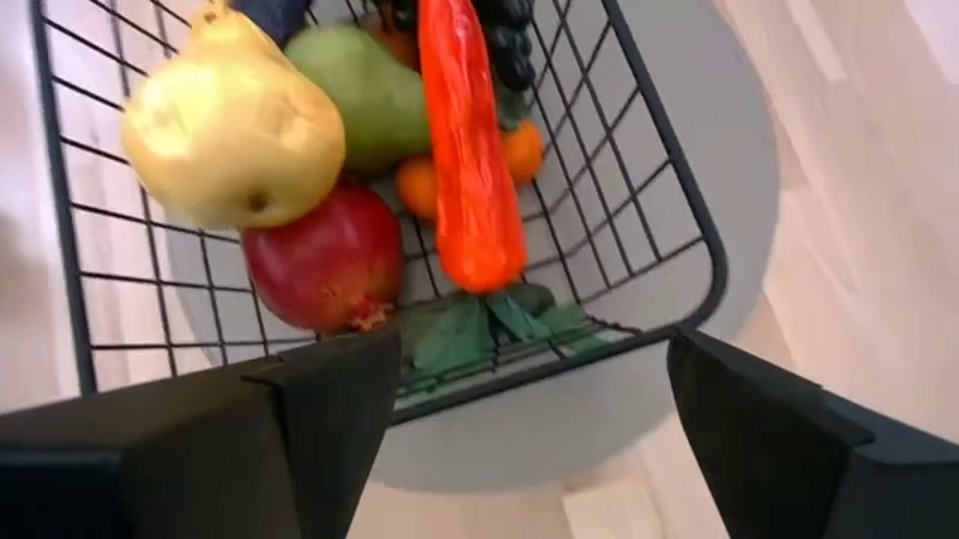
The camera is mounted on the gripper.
> How far apart sideways are the gripper tips and the green pear at <360, 90>, and in what direction? Answer in m. Leave out the unit. Positive means right.
-0.067
> If I wanted my jaws lined up with the yellow pear at <225, 128>, how far would I slide sideways? Answer in m. Leave out the unit. Use signs: + is right.
-0.100
> Along the line the hand is pointing, how far ahead of the fingertips does the green pear at <360, 90> lie? Answer in m. Leave out the unit.
0.151
> distance left right from fingers to the red apple at <324, 256>? Answer in m. Leave out the unit. Use signs: + is right.
-0.084
> Is moving up or moving down in the wrist cam view what aims the gripper at the orange carrot at <466, 150>?
up
